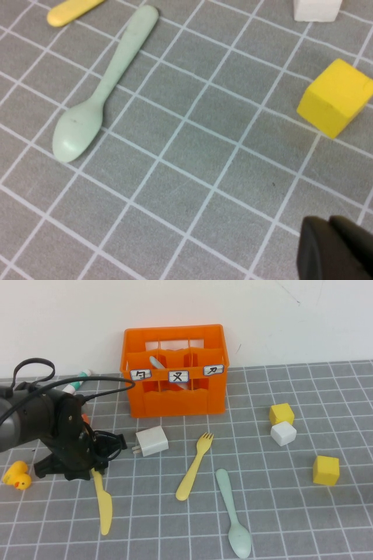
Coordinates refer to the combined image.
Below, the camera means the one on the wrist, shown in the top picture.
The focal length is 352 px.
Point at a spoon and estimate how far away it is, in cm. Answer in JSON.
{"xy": [99, 93], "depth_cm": 29.2}
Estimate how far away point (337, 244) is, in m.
0.09
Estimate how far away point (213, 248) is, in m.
0.24
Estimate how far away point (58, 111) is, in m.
0.29
